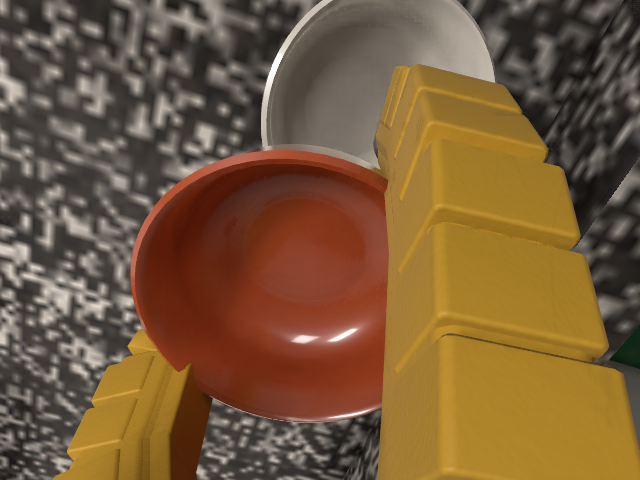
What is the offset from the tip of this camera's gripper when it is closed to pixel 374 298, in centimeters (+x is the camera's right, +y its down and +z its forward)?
(0.3, 0.3, -0.8)

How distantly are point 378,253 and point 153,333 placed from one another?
0.056 metres

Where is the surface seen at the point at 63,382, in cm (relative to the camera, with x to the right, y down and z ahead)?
(-15.0, 8.3, 30.2)

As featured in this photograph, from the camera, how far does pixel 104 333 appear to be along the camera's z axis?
11.00 inches

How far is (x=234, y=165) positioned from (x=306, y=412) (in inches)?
2.57

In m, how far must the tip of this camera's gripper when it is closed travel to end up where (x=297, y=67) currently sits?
0.082

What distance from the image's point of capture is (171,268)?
120 mm

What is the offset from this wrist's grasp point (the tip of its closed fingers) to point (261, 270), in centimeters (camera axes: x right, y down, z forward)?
(-2.6, -0.4, -0.7)

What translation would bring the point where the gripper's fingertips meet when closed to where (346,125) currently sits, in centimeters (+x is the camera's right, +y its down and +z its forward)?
(-0.1, -5.5, 5.5)

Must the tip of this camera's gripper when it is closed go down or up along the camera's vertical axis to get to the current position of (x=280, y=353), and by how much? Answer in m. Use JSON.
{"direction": "down", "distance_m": 0.018}

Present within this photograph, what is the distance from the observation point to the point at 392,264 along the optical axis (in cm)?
7.6

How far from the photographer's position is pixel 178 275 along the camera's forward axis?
0.123m

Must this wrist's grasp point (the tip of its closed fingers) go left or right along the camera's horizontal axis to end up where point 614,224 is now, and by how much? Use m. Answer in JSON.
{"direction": "right", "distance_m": 0.081}

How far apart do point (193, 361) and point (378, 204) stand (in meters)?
0.058

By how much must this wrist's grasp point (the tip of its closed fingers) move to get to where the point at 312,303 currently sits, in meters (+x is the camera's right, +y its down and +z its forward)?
(-0.013, 0.005, -0.003)

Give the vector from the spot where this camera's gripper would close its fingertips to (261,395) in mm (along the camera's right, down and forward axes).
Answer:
(-25, 27, -12)

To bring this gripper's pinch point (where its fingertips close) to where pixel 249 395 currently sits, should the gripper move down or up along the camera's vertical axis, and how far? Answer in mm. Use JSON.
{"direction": "down", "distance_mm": 26}

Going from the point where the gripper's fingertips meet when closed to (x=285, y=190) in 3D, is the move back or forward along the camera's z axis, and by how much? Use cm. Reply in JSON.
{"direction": "back", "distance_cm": 1.9}

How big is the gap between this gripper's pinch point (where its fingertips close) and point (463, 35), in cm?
9.2

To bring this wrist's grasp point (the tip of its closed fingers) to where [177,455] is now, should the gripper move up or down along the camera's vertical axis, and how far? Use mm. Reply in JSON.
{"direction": "down", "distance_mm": 31}
